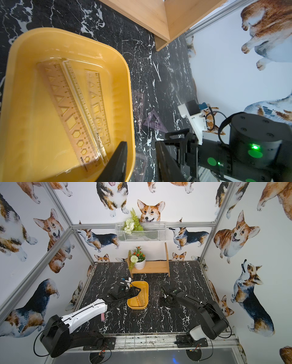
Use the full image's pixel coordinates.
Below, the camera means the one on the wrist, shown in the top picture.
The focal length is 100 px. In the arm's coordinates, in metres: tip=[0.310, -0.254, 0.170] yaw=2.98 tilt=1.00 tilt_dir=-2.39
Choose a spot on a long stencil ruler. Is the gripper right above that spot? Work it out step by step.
Long stencil ruler: at (69, 110)
Spot straight below the gripper: (89, 132)
Error right in the image ≈ -0.038 m
Error up in the image ≈ 0.038 m
Image right, in the arm's axes = (cos(yaw), sin(yaw)) = (cos(2.98), sin(2.98)) = (-0.987, 0.161)
Image up, in the arm's axes = (-sin(yaw), cos(yaw)) = (-0.161, -0.987)
Move = error right · image right + error up · image up = -0.038 · (-0.987, 0.161) + 0.038 · (-0.161, -0.987) = (0.031, -0.044) m
Goal = tip + move = (0.310, -0.254) + (0.031, -0.044) = (0.341, -0.298) m
Length of the move = √(0.031² + (-0.044)²) = 0.054 m
Lined up (within 0.02 m)? 0.054 ≥ 0.02, so no
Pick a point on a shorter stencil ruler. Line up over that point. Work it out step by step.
Shorter stencil ruler: at (99, 107)
Spot straight below the gripper: (89, 132)
Error right in the image ≈ 0.015 m
Error up in the image ≈ 0.048 m
Image right, in the arm's axes = (cos(yaw), sin(yaw)) = (cos(2.98), sin(2.98)) = (-0.987, 0.161)
Image up, in the arm's axes = (-sin(yaw), cos(yaw)) = (-0.161, -0.987)
Move = error right · image right + error up · image up = 0.015 · (-0.987, 0.161) + 0.048 · (-0.161, -0.987) = (-0.023, -0.045) m
Goal = tip + move = (0.310, -0.254) + (-0.023, -0.045) = (0.287, -0.299) m
Length of the move = √((-0.023)² + (-0.045)²) = 0.051 m
Lined up before moving (within 0.02 m)? 0.051 ≥ 0.02, so no
